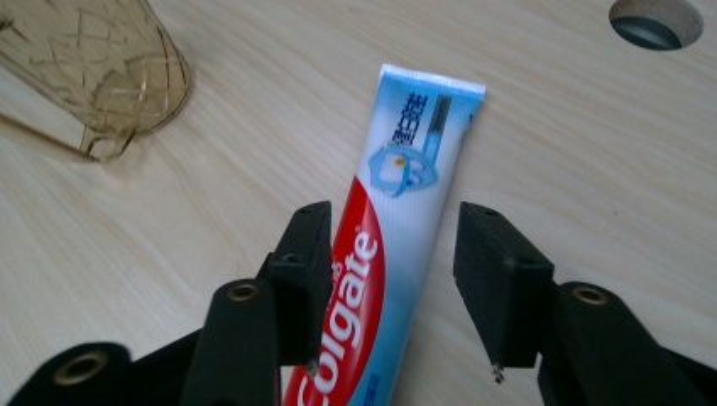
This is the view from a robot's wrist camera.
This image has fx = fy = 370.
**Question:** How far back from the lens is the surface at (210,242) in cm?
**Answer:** 19.1 centimeters

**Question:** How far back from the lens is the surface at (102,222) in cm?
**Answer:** 20.2 centimeters

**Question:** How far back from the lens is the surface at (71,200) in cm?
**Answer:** 21.0 centimeters

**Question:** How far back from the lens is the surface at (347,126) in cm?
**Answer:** 21.1 centimeters

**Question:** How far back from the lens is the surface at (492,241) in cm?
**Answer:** 8.0 centimeters

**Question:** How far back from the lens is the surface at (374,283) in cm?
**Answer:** 15.0 centimeters

